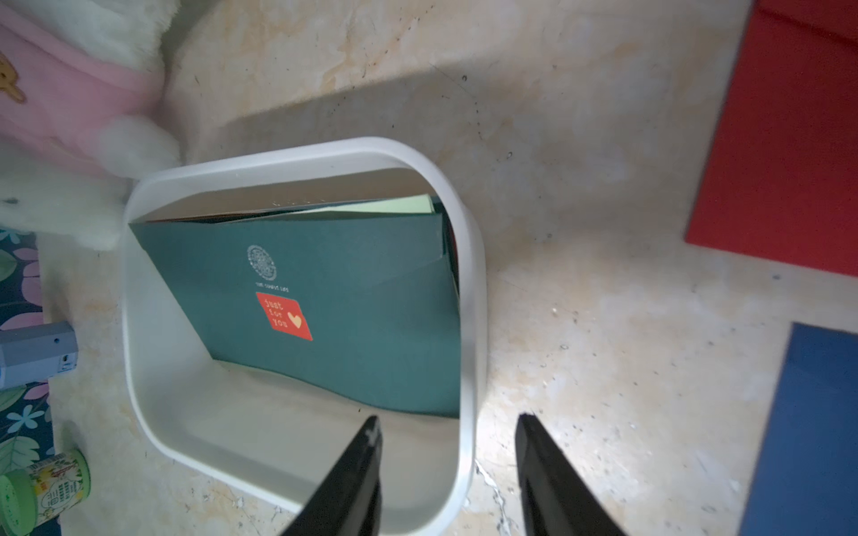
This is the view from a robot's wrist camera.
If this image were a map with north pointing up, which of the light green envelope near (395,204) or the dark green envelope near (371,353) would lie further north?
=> the light green envelope
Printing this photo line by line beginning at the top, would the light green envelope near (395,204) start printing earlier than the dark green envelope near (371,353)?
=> yes
